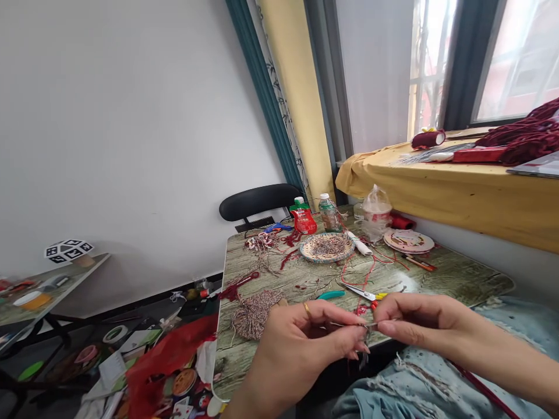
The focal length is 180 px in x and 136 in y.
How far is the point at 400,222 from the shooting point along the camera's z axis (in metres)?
0.644

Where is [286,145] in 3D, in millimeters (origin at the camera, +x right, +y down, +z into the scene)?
(38, -424, 914)

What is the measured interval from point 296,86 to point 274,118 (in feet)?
0.766

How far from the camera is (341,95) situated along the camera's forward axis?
2.161 ft

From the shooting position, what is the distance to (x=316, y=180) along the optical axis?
0.870 metres

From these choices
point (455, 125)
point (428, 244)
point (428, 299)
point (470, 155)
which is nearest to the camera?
point (428, 299)

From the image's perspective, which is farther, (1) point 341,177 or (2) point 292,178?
(2) point 292,178

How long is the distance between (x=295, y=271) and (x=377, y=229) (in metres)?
0.330

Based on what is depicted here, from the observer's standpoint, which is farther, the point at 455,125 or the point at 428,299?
the point at 455,125

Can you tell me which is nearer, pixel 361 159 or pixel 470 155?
pixel 470 155

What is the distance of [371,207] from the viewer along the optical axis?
2.045 ft

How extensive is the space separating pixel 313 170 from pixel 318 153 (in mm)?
98

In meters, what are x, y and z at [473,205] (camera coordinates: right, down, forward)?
(0.449, -0.013, 0.401)

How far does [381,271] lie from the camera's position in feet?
1.654

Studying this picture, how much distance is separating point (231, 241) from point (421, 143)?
0.965m

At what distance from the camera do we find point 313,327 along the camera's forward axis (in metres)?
0.180

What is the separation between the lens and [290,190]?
1.054 m

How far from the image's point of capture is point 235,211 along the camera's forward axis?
1.009 meters

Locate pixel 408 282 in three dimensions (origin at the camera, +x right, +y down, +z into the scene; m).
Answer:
(0.328, 0.249, 0.449)

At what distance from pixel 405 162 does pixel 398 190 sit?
0.118 meters

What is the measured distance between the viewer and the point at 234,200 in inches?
38.91

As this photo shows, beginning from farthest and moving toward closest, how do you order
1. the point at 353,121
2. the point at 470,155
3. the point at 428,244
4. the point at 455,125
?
1. the point at 455,125
2. the point at 353,121
3. the point at 428,244
4. the point at 470,155

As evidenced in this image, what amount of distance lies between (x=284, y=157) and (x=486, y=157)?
77.4 cm
